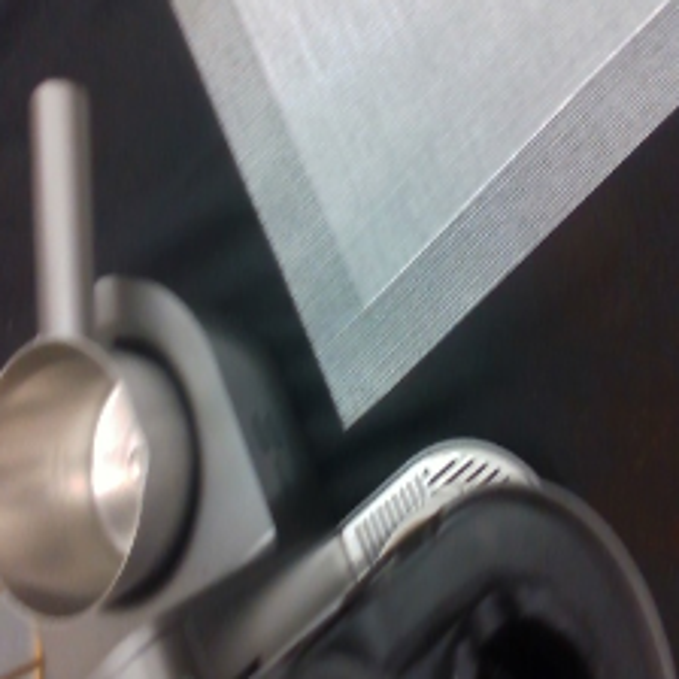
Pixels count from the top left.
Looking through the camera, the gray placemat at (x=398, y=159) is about 20.5 inches away.
